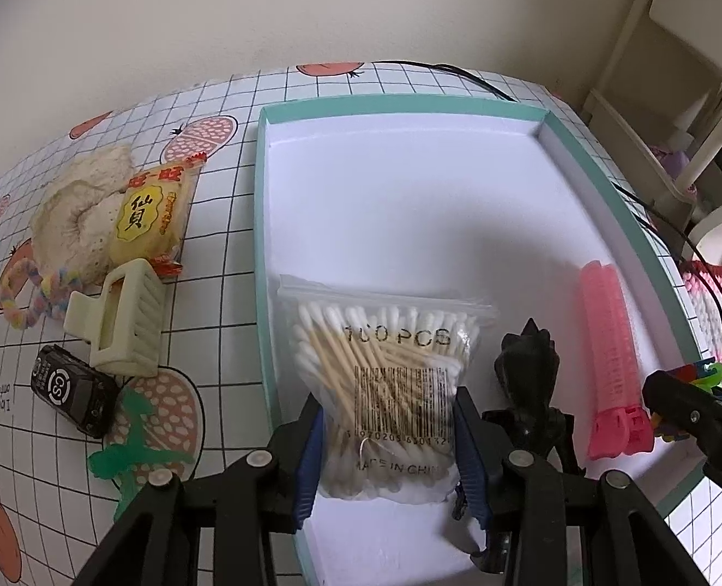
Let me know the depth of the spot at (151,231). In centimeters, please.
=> Somewhere near 14.9 centimeters.
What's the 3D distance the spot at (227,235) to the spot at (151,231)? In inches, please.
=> Close to 1.8 inches.
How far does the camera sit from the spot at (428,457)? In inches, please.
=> It's roughly 3.9 inches from the lens.
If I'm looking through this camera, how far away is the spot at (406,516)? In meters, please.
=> It's roughly 0.114 meters from the lens.
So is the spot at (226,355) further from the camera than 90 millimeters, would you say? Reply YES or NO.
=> YES
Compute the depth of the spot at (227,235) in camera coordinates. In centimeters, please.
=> It's 17.8 centimeters away.
